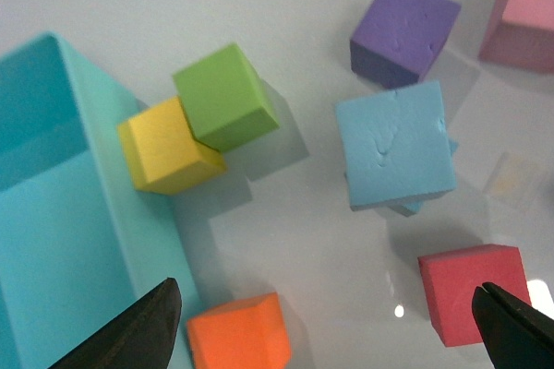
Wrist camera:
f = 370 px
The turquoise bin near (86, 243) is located 14.0 in from the end effector's fingertips.
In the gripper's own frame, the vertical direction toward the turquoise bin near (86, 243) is down.
